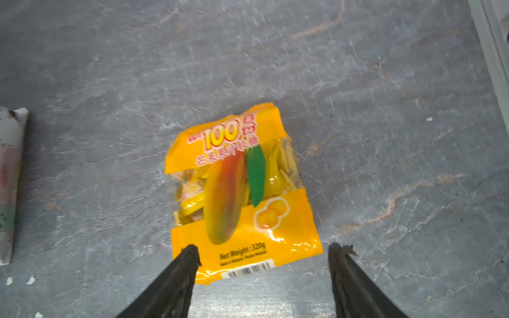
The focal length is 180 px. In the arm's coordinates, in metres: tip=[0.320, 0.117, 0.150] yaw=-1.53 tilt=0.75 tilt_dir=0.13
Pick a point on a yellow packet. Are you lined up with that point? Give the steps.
Yellow packet: at (248, 239)
Spot straight below the gripper: (266, 235)
Gap right in the picture ~ -0.017 m
Gap up in the picture ~ -0.003 m
Picture right, in the arm's axes = (cos(yaw), sin(yaw)) = (cos(-1.53), sin(-1.53)) = (0.041, -0.999)
Picture up, in the arm's axes = (-sin(yaw), cos(yaw)) = (0.999, 0.041)
Move = gap right * picture right + gap up * picture up = -0.017 * (0.041, -0.999) + (-0.003) * (0.999, 0.041) = (-0.004, 0.017) m
New position = tip + move = (0.320, 0.117) + (-0.004, 0.017) = (0.316, 0.134) m
Length of the move = sqrt((-0.004)**2 + 0.017**2) = 0.017 m
Lined up (within 0.02 m)? 0.017 < 0.02, so yes
